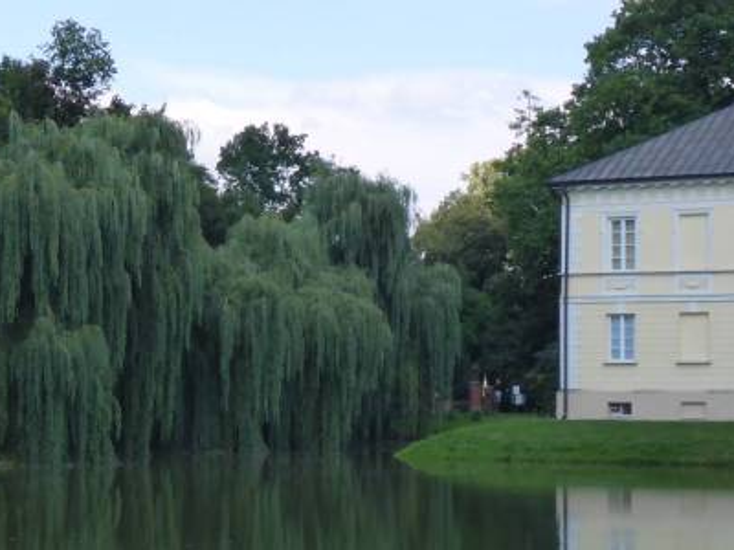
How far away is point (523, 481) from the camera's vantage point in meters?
35.6

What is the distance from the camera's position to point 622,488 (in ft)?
109

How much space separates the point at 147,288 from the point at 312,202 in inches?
594

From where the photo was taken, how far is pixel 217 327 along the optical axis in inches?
1756

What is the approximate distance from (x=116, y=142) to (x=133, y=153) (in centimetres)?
40

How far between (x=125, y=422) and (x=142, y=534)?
18385 mm

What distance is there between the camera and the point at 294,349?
151 ft

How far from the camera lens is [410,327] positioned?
54744 mm

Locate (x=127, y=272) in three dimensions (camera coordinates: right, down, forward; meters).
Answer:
(-4.57, -0.05, 40.81)

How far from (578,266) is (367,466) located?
8.89m

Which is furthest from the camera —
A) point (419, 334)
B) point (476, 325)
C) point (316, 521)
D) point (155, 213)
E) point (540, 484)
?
point (476, 325)

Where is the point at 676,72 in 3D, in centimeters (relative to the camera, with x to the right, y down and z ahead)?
(844, -553, 5823)

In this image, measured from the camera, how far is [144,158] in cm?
4231

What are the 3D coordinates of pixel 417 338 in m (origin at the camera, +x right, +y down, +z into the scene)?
(1.30, 1.63, 54.99)

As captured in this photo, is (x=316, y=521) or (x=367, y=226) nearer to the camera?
(x=316, y=521)

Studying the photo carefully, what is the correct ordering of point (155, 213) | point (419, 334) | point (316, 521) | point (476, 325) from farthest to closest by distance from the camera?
1. point (476, 325)
2. point (419, 334)
3. point (155, 213)
4. point (316, 521)

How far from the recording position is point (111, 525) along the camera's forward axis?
24878mm

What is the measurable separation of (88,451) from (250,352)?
6384 millimetres

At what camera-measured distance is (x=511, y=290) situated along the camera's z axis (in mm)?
68973

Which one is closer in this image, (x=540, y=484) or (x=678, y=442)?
(x=540, y=484)

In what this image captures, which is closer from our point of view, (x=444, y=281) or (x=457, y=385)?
(x=444, y=281)

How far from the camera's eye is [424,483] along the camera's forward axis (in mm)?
35089

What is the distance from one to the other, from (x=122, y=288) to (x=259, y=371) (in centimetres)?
555
